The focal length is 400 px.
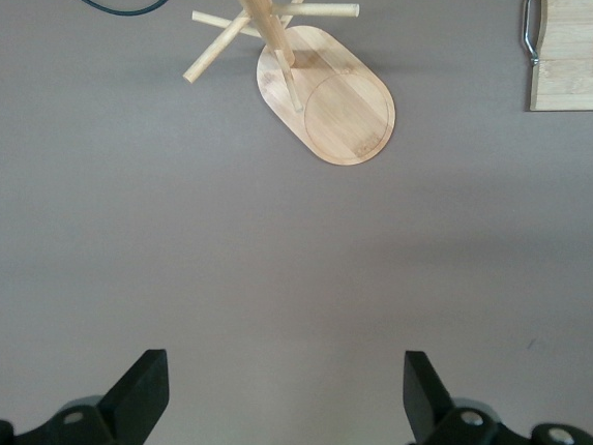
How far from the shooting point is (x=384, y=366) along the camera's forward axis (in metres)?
0.643

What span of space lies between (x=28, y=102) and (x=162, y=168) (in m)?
0.222

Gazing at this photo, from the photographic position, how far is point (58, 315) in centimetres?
67.0

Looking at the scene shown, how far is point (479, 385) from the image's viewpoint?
2.091 feet

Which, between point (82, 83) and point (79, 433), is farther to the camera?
point (82, 83)

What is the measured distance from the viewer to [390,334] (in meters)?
0.633

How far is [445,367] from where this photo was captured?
636 millimetres

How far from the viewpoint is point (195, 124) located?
59.7cm

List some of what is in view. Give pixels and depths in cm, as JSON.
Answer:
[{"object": "rack", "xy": [328, 98], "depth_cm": 56.5}]

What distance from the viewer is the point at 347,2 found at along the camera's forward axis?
551 millimetres

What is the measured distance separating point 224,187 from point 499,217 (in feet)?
1.362

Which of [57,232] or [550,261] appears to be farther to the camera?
[57,232]

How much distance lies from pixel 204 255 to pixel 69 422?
0.533m

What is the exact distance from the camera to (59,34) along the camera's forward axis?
58.9 cm

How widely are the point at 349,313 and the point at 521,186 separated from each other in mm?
320

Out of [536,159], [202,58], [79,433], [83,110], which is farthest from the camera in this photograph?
[83,110]

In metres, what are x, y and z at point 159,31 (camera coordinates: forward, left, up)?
(0.577, 0.195, 0.273)

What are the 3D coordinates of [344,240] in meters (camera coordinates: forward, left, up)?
(0.611, -0.073, -0.028)
